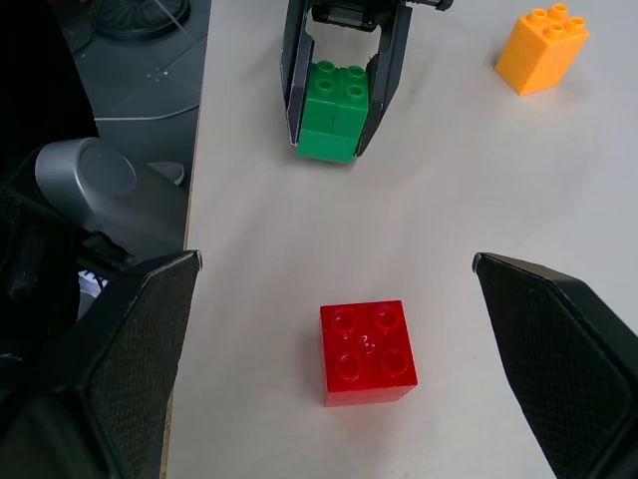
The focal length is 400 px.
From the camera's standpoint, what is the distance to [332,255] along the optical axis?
19.4 cm

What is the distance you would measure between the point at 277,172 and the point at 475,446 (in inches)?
6.26

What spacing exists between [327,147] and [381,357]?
0.112 metres

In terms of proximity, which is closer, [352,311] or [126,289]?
[126,289]

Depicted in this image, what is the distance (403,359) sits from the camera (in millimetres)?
134

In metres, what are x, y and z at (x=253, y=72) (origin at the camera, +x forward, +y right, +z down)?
(0.267, -0.041, -0.112)

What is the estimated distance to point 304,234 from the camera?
200 mm

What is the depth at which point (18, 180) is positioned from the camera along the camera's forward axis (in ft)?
1.068

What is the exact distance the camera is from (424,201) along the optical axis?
0.212m

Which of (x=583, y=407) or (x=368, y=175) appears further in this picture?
(x=368, y=175)

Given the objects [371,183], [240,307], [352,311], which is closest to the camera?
[352,311]

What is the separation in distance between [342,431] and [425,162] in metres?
0.149

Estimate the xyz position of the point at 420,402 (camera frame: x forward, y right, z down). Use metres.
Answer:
(0.159, 0.043, 0.067)

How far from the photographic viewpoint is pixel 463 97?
10.03 inches

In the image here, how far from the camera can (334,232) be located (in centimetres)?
20.1

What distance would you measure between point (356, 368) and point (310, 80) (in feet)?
0.442

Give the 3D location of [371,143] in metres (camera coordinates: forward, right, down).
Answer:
(0.232, 0.033, -0.055)

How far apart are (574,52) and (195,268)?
0.265 meters

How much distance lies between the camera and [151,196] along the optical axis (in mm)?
397

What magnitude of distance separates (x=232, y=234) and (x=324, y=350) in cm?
8.7

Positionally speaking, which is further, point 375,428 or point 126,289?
point 375,428

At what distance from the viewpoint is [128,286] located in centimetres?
6.9

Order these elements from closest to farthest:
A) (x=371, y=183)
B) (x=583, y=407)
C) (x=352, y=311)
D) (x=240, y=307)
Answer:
(x=583, y=407), (x=352, y=311), (x=240, y=307), (x=371, y=183)
